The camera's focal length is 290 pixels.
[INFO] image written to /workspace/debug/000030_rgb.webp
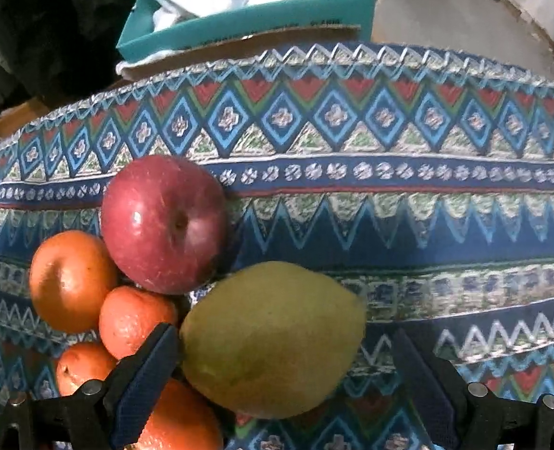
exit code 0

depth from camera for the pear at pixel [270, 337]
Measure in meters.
Around 0.101 m

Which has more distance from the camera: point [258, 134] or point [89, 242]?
Point [258, 134]

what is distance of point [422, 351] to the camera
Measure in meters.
Around 0.082 m

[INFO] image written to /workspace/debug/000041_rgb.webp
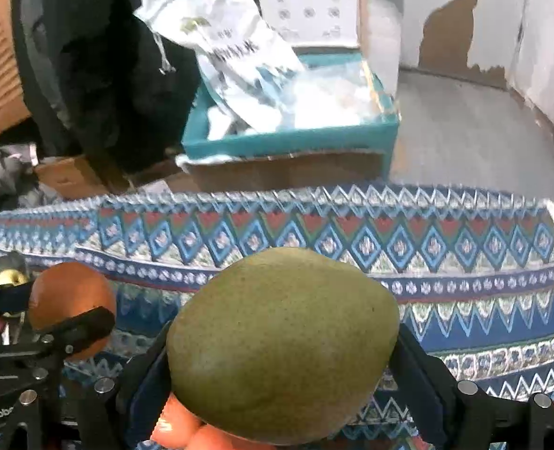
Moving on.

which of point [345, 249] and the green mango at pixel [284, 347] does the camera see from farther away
Point [345, 249]

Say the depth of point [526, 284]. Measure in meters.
Around 0.214 m

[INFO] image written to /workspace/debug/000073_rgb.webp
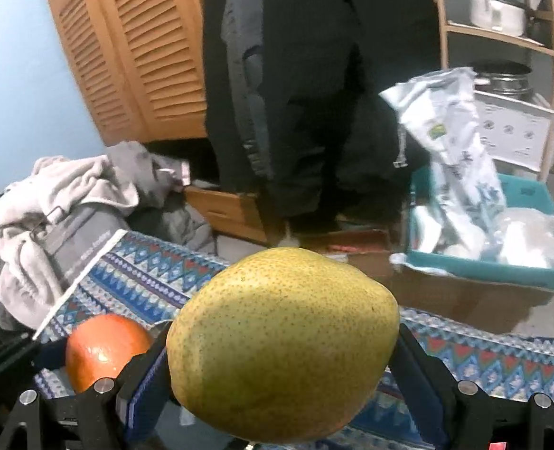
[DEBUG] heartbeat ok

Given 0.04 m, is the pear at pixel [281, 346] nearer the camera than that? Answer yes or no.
No

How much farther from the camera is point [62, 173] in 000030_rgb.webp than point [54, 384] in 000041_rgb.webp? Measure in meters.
0.128 m

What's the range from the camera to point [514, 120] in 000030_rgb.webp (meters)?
Around 0.162 m

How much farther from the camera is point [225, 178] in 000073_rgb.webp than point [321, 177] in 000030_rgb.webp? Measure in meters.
0.550 m

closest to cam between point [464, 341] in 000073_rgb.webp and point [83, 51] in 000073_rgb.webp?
Point [464, 341] in 000073_rgb.webp

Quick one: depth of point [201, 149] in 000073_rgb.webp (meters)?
Around 1.066 m

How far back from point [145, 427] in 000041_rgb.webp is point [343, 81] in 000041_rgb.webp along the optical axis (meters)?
Around 0.354 m

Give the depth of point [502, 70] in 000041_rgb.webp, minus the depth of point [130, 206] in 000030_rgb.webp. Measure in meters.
0.981 m

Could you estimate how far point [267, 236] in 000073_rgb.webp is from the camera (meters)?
Around 0.983 m

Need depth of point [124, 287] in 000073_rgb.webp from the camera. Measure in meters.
Around 0.516 m

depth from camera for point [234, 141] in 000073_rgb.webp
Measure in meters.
Around 0.652 m

